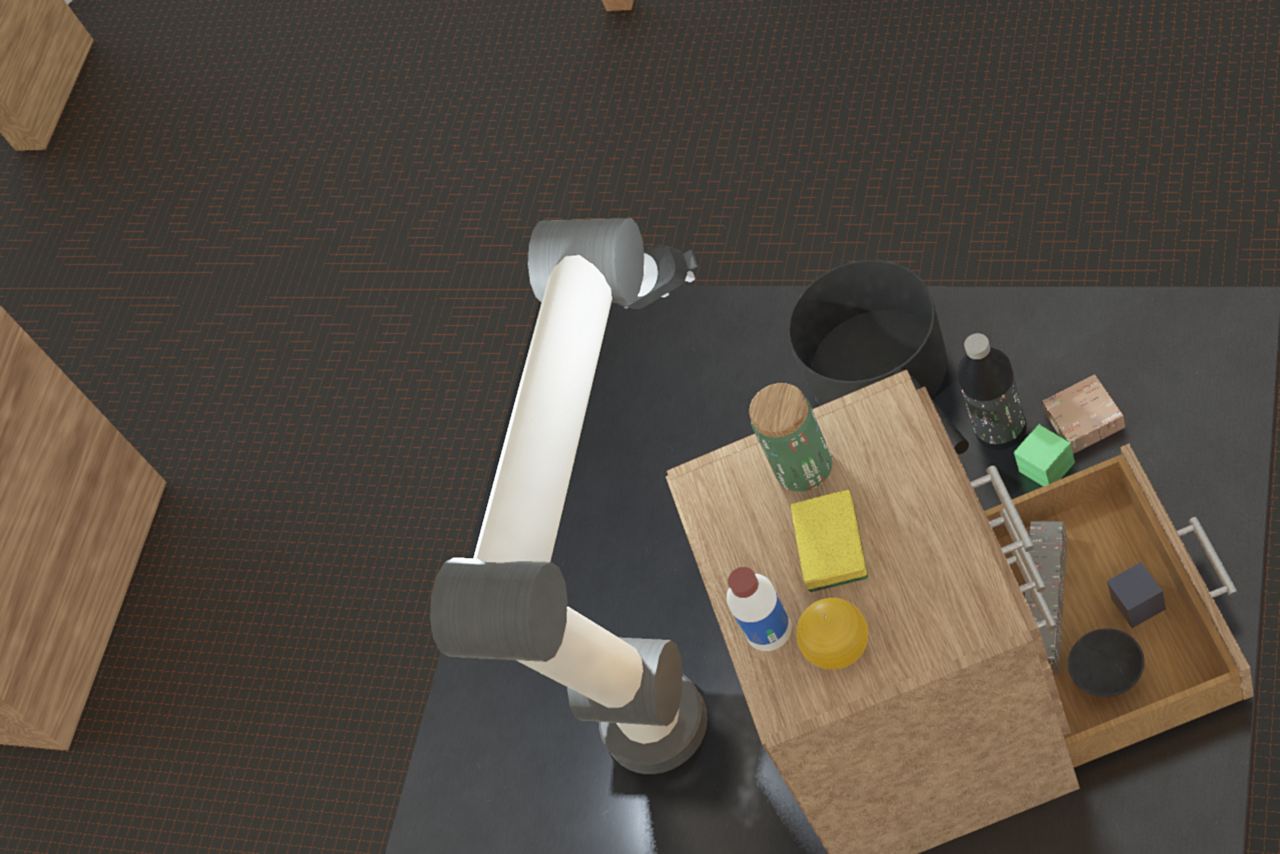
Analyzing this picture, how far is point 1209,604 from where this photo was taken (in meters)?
2.427

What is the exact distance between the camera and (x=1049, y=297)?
9.305 feet

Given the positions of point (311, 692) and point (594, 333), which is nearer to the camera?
point (594, 333)

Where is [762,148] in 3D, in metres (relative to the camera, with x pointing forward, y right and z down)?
(4.404, 0.261, -0.593)

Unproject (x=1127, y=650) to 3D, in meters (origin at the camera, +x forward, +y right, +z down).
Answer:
(2.498, 0.589, 0.270)

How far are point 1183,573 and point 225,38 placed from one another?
3325 mm

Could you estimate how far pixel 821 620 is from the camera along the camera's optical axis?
2.140 meters

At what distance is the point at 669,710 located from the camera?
2539 mm

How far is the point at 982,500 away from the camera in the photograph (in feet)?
8.853

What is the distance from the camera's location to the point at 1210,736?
96.05 inches

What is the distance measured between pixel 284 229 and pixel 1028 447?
2465mm

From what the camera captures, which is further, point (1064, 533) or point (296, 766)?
point (296, 766)

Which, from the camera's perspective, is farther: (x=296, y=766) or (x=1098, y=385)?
(x=296, y=766)

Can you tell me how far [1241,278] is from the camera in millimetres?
3883

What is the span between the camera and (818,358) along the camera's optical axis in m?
2.891

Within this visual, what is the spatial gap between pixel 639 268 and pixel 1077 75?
1988mm

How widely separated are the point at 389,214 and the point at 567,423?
7.822 ft
